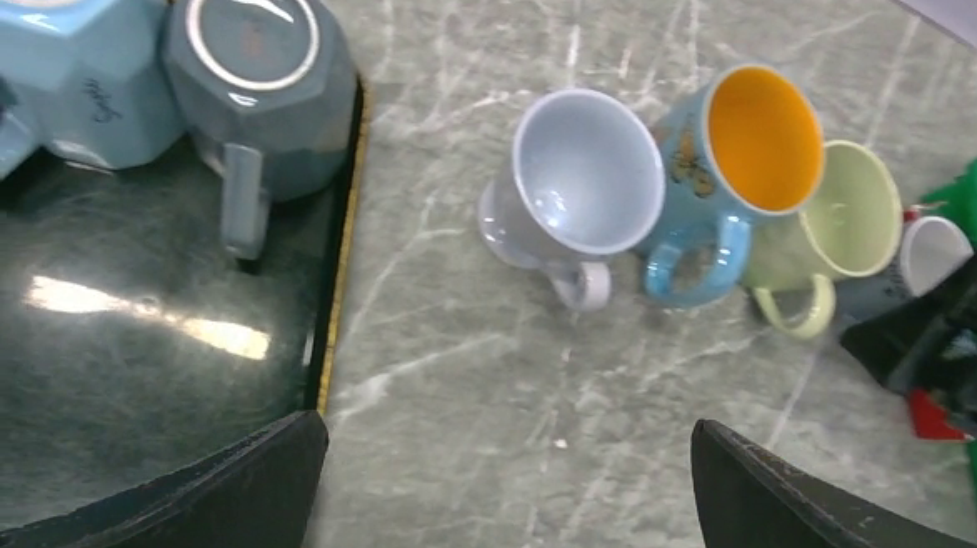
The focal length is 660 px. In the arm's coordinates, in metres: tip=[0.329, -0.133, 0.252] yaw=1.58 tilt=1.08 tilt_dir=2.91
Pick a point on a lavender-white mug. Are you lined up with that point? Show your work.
Lavender-white mug: at (584, 169)
Where the gripper would land if it went straight down: (347, 438)
Offset right in the picture ≈ 0.110 m
Offset up in the picture ≈ 0.151 m
Picture right, in the arm's axes = (cos(yaw), sin(yaw)) = (cos(1.58), sin(1.58)) = (-0.009, 1.000)
Picture up, in the arm's axes = (-sin(yaw), cos(yaw)) = (-1.000, -0.009)
Move = offset right · picture right + offset up · picture up = 0.110 · (-0.009, 1.000) + 0.151 · (-1.000, -0.009) = (-0.152, 0.109) m
Target = tip + move = (0.329, -0.133) + (-0.152, 0.109) = (0.177, -0.024) m
Length of the move = √((-0.152)² + 0.109²) = 0.187 m
Lined up (within 0.02 m)? 0.187 ≥ 0.02, so no
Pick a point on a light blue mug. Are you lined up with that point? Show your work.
Light blue mug: at (67, 35)
Where the gripper would land if it went straight down: (347, 438)
Offset right in the picture ≈ -0.123 m
Offset up in the picture ≈ 0.140 m
Picture right, in the arm's axes = (cos(yaw), sin(yaw)) = (cos(1.58), sin(1.58)) = (-0.009, 1.000)
Picture up, in the arm's axes = (-sin(yaw), cos(yaw)) = (-1.000, -0.009)
Move = offset right · picture right + offset up · picture up = -0.123 · (-0.009, 1.000) + 0.140 · (-1.000, -0.009) = (-0.139, -0.124) m
Target = tip + move = (0.329, -0.133) + (-0.139, -0.124) = (0.190, -0.257) m
Length of the move = √((-0.139)² + (-0.124)²) = 0.186 m
Lined up (within 0.02 m)? 0.186 ≥ 0.02, so no
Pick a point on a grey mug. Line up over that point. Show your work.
Grey mug: at (259, 50)
Where the gripper would land if it went straight down: (347, 438)
Offset right in the picture ≈ -0.060 m
Offset up in the picture ≈ 0.147 m
Picture right, in the arm's axes = (cos(yaw), sin(yaw)) = (cos(1.58), sin(1.58)) = (-0.009, 1.000)
Picture up, in the arm's axes = (-sin(yaw), cos(yaw)) = (-1.000, -0.009)
Move = offset right · picture right + offset up · picture up = -0.060 · (-0.009, 1.000) + 0.147 · (-1.000, -0.009) = (-0.146, -0.061) m
Target = tip + move = (0.329, -0.133) + (-0.146, -0.061) = (0.183, -0.194) m
Length of the move = √((-0.146)² + (-0.061)²) = 0.158 m
Already lined up (within 0.02 m)? 0.158 ≥ 0.02, so no
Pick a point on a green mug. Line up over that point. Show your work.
Green mug: at (851, 207)
Where the gripper would land if it went straight down: (347, 438)
Offset right in the picture ≈ 0.313 m
Offset up in the picture ≈ 0.161 m
Picture right, in the arm's axes = (cos(yaw), sin(yaw)) = (cos(1.58), sin(1.58)) = (-0.009, 1.000)
Picture up, in the arm's axes = (-sin(yaw), cos(yaw)) = (-1.000, -0.009)
Move = offset right · picture right + offset up · picture up = 0.313 · (-0.009, 1.000) + 0.161 · (-1.000, -0.009) = (-0.164, 0.312) m
Target = tip + move = (0.329, -0.133) + (-0.164, 0.312) = (0.165, 0.179) m
Length of the move = √((-0.164)² + 0.312²) = 0.352 m
Already lined up (within 0.02 m)? 0.352 ≥ 0.02, so no
